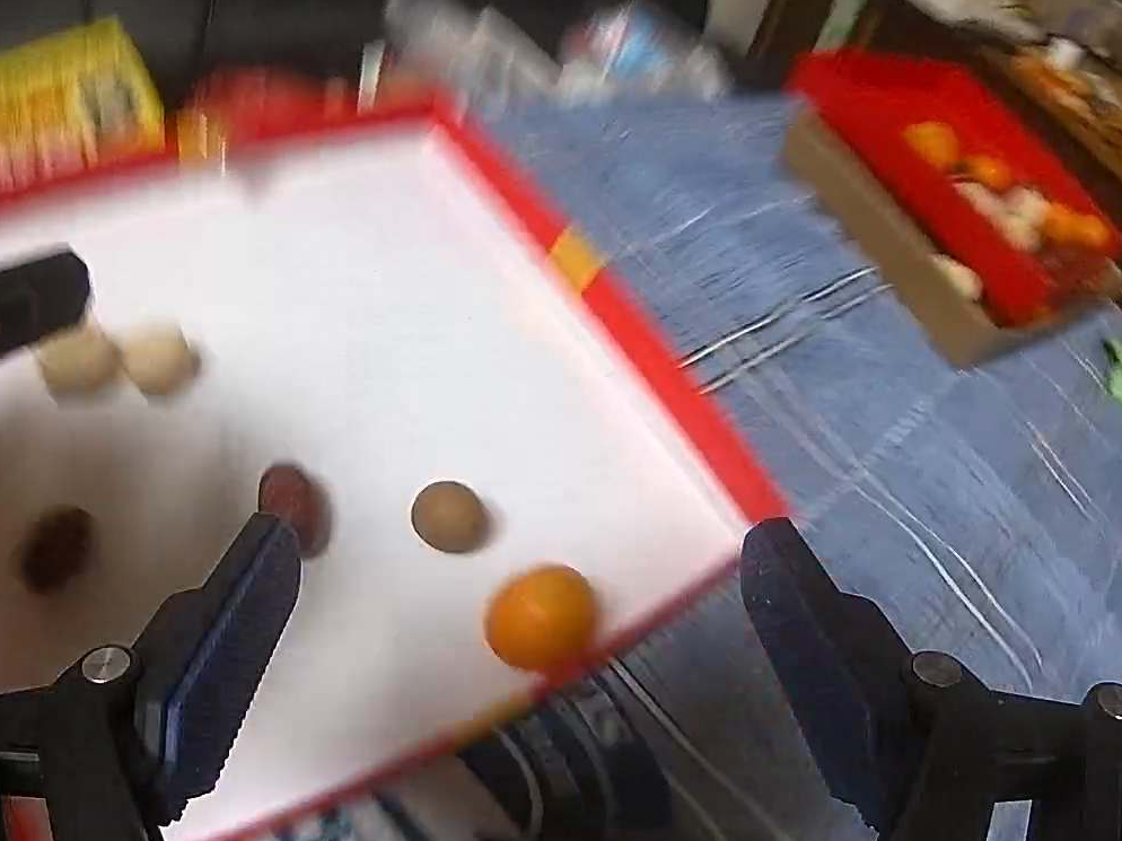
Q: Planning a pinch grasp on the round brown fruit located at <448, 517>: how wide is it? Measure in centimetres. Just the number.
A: 2.4
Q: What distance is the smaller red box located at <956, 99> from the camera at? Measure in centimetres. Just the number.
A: 51.2
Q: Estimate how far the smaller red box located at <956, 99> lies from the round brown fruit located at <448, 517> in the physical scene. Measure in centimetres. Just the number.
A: 59.4
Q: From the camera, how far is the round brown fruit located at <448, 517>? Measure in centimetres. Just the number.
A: 20.3
